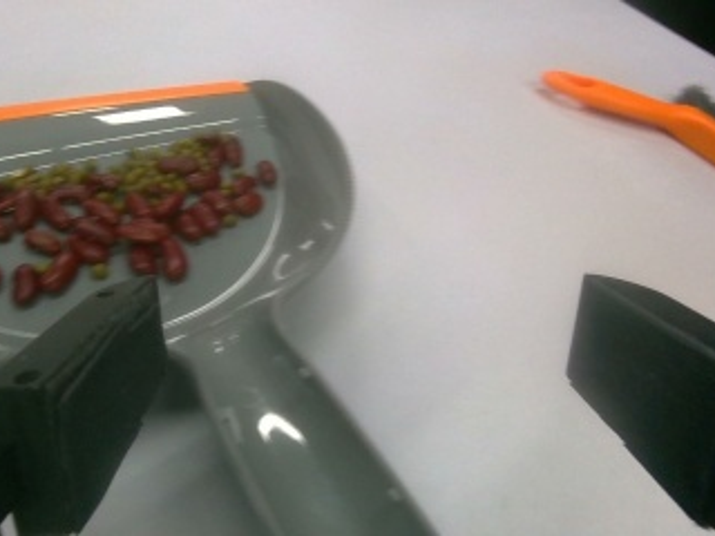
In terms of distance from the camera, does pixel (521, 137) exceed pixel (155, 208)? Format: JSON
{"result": true}
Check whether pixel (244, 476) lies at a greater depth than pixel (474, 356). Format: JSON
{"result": false}
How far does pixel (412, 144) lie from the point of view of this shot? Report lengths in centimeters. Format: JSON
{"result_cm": 26}
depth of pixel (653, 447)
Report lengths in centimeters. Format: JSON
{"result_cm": 8}
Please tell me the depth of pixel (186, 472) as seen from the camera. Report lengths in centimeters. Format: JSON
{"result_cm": 13}
